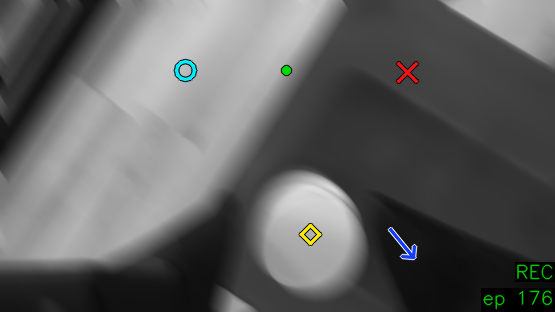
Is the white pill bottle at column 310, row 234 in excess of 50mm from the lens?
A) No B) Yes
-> B
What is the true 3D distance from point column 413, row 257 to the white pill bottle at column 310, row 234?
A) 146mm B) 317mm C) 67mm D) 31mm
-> D
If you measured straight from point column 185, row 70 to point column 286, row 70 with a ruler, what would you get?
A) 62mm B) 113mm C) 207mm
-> A
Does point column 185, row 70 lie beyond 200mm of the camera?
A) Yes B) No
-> B
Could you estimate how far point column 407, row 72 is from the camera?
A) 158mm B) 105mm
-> A
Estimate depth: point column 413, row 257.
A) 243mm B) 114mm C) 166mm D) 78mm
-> D
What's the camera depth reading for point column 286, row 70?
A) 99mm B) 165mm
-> B
